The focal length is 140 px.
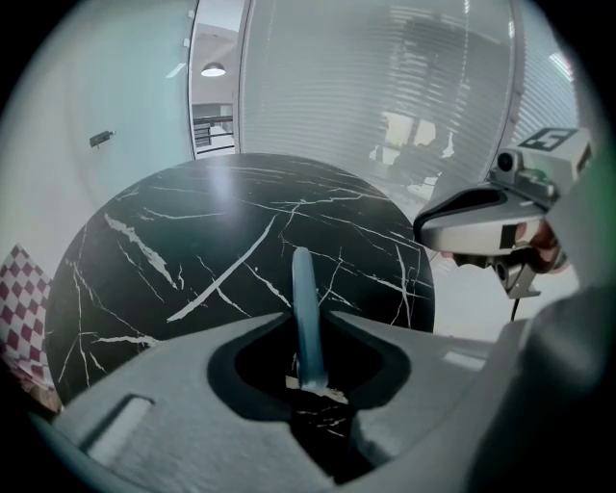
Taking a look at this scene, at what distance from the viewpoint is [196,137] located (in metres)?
1.245

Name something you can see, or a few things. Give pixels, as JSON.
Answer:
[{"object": "marble table", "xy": [192, 259]}]

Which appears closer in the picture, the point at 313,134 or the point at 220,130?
the point at 313,134

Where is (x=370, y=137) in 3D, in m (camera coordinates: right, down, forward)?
(0.199, -0.353, 0.392)

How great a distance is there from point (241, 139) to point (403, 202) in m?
0.867

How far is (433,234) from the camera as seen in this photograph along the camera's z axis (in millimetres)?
91

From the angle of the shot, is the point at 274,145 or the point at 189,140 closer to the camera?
the point at 274,145

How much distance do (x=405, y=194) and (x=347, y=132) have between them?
0.961 feet

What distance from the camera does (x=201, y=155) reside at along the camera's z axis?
4.663ft

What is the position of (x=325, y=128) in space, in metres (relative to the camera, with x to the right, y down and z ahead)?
(0.061, -0.427, 0.447)

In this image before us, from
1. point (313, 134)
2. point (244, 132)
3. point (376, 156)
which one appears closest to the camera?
point (376, 156)

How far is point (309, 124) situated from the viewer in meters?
0.467

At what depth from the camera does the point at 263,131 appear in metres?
0.580

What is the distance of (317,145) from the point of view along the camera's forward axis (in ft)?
1.649

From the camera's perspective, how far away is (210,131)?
1.354 metres

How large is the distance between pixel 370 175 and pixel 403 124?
20.1 cm

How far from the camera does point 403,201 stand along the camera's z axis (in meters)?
0.442

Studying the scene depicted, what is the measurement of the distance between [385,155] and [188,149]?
1.709 metres
